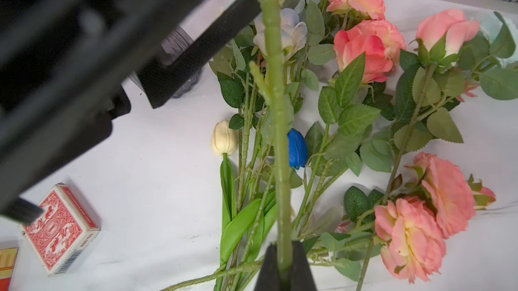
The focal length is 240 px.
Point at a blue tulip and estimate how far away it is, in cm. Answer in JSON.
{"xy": [296, 140], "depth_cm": 28.3}
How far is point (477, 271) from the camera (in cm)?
24.3
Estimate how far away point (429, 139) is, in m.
0.243
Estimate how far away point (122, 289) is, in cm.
29.0
